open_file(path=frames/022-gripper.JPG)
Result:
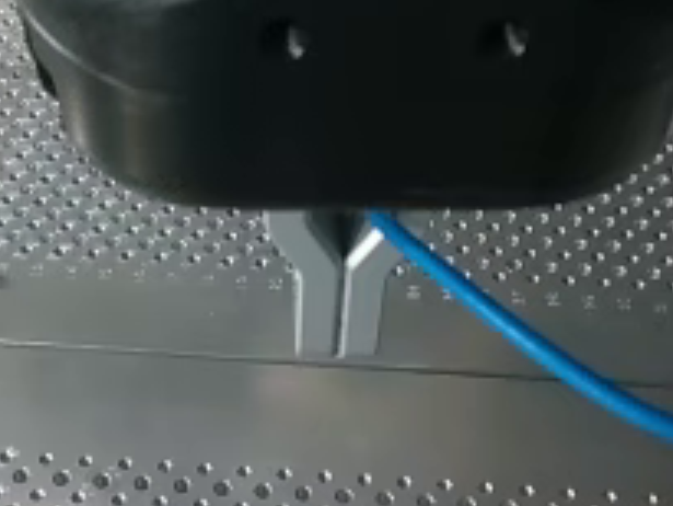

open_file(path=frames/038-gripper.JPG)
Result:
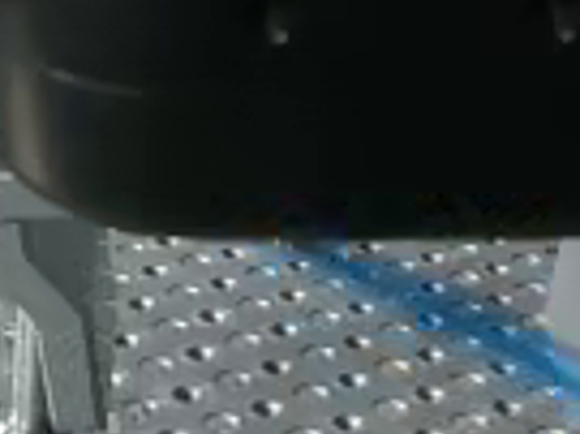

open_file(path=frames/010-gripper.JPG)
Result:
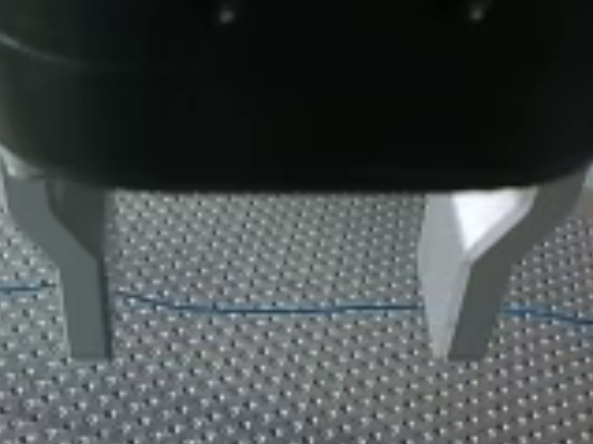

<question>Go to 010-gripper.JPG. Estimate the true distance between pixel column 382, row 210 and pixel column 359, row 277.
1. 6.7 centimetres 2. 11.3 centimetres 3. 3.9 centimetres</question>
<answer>2</answer>
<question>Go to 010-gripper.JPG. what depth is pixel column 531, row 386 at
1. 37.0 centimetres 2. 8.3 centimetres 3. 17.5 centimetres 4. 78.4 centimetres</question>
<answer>4</answer>
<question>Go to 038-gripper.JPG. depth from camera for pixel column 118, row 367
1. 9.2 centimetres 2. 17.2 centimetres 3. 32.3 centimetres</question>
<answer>3</answer>
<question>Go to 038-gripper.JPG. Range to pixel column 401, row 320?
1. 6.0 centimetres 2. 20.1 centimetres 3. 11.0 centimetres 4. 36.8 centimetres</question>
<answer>4</answer>
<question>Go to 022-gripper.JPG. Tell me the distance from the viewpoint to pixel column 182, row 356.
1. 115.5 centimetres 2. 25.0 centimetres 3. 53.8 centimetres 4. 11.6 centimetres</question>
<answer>3</answer>
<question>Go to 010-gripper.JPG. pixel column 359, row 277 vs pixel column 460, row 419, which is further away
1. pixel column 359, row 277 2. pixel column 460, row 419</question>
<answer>1</answer>
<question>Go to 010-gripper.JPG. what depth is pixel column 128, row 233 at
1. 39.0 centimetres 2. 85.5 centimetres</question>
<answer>2</answer>
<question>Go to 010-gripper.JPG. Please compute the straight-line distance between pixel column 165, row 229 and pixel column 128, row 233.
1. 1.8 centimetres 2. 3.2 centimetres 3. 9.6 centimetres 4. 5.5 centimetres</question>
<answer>2</answer>
